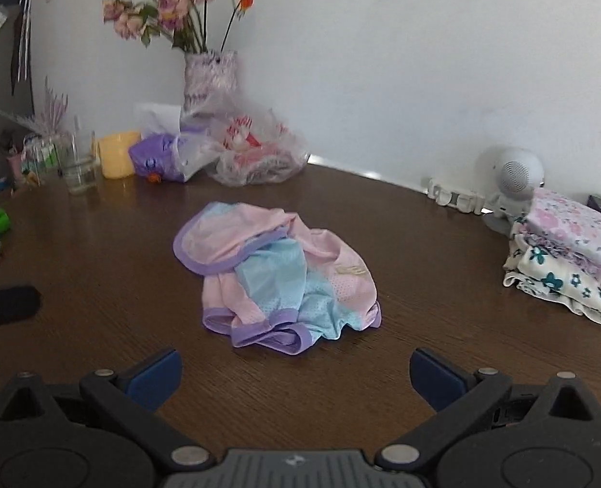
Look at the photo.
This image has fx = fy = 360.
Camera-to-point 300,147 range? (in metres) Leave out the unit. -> 0.672
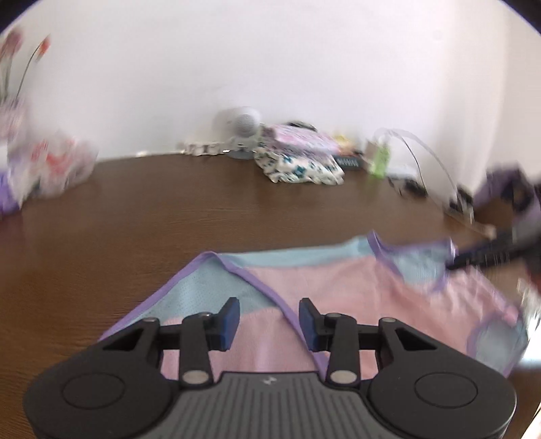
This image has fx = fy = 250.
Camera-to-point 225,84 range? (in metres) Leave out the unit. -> 0.536
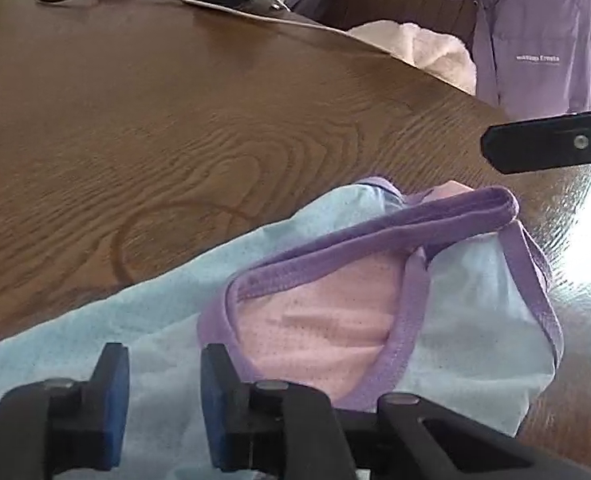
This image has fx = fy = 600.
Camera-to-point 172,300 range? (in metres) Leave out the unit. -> 0.211
